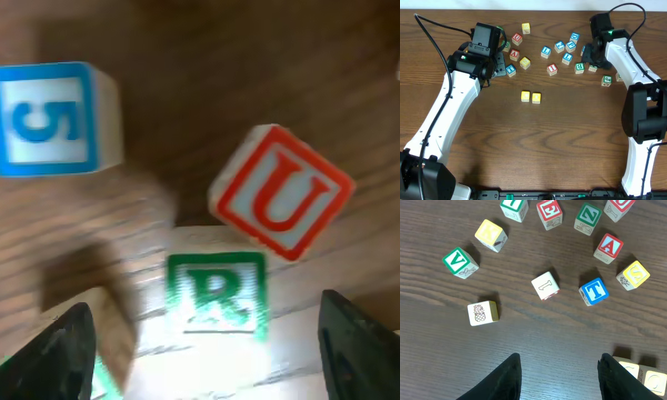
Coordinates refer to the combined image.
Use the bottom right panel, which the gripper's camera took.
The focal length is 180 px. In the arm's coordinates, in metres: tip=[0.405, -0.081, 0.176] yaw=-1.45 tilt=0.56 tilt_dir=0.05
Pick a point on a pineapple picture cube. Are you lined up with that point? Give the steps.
Pineapple picture cube: pixel (482, 312)
Spot straight below the gripper: (552, 334)
Gap right in the picture ≈ -0.096 m
Gap up in the picture ≈ 0.031 m
Picture right, in the arm's axes = (cos(yaw), sin(yaw)) = (cos(-1.45), sin(-1.45)) = (0.121, -0.993)
Picture up, in the arm's axes = (-sin(yaw), cos(yaw)) = (0.993, 0.121)
Move = gap right · picture right + gap up · picture up = -0.096 · (0.121, -0.993) + 0.031 · (0.993, 0.121) = (0.019, 0.099) m
Target = tip + move = (0.405, -0.081) + (0.019, 0.099) = (0.424, 0.018) m
Length of the move = √(0.019² + 0.099²) = 0.101 m
Lined up (within 0.02 m)? 0.101 ≥ 0.02, so no
